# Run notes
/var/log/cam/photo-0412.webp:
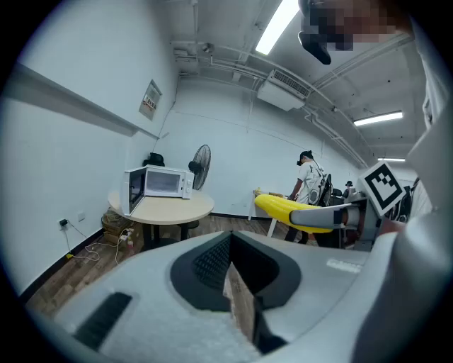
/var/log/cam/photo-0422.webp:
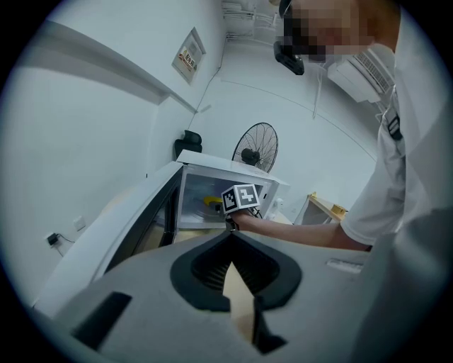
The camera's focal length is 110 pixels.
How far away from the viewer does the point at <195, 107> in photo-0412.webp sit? around 2.01 meters
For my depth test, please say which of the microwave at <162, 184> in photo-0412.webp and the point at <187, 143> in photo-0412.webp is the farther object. the point at <187, 143> in photo-0412.webp
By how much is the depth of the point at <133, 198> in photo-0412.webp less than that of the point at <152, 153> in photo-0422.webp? 0.46 meters
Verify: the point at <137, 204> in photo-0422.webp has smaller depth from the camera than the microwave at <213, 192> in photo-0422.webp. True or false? true
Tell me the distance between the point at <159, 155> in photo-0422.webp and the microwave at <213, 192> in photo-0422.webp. around 0.91 meters
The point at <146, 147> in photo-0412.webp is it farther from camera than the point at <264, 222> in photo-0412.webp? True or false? false
